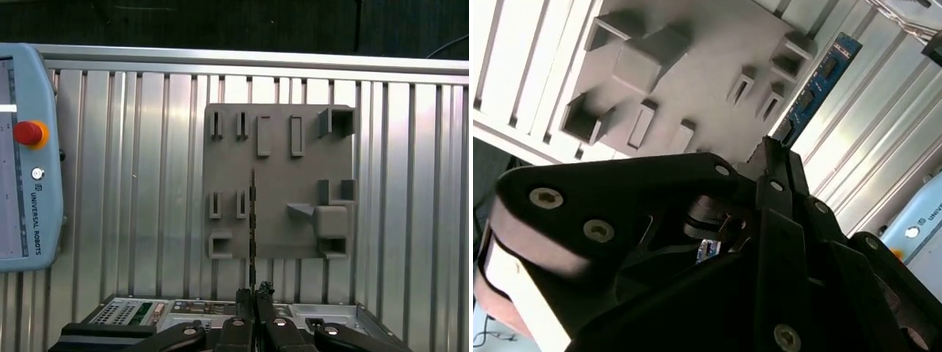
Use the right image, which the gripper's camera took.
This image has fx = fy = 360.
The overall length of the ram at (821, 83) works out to 2.1 in.
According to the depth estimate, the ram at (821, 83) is 6.4 in from the camera.
